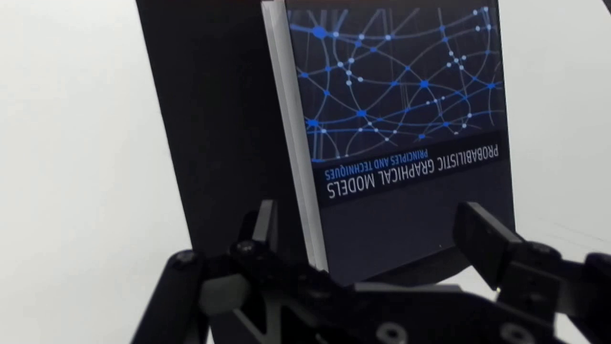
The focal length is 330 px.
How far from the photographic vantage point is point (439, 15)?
0.273 m

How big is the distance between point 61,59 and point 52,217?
10.7 centimetres

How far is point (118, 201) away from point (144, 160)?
1.38 inches

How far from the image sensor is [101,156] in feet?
0.758

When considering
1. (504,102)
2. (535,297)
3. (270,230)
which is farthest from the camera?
(504,102)

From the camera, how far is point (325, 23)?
23.4 cm

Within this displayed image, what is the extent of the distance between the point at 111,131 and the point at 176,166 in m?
0.049

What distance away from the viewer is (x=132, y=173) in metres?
0.239

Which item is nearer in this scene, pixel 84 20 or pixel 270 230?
pixel 270 230

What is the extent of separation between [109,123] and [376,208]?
0.207 meters

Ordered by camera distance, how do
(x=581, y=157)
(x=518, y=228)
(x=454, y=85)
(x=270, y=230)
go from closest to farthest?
(x=270, y=230)
(x=454, y=85)
(x=518, y=228)
(x=581, y=157)

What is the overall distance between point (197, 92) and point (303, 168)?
10.2cm

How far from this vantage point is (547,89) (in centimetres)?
41.1

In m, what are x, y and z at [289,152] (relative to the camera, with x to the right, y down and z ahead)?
(-0.009, -0.017, 0.282)

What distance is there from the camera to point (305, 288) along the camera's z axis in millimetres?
89

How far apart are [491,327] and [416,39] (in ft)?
0.805

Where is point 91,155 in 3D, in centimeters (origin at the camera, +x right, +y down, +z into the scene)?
(-14.6, -1.1, 22.9)

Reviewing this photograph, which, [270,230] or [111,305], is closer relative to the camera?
[270,230]

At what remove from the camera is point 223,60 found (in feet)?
0.844

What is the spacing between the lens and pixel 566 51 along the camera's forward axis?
421mm

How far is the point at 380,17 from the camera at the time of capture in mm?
251

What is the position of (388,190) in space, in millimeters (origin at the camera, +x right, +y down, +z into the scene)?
(70, 15, 261)

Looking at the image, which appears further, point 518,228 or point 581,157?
point 581,157
